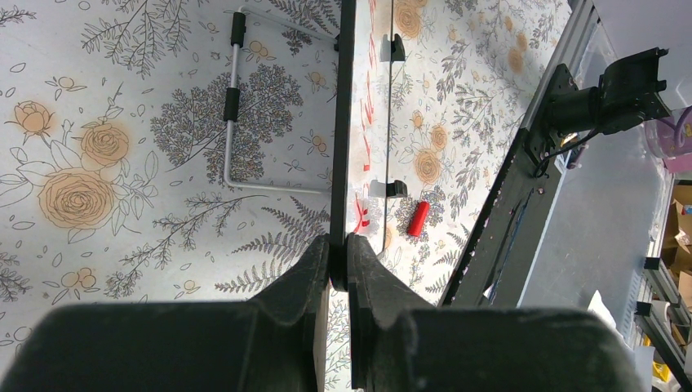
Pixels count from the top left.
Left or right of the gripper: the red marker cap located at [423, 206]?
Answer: It's right for the red marker cap located at [423, 206].
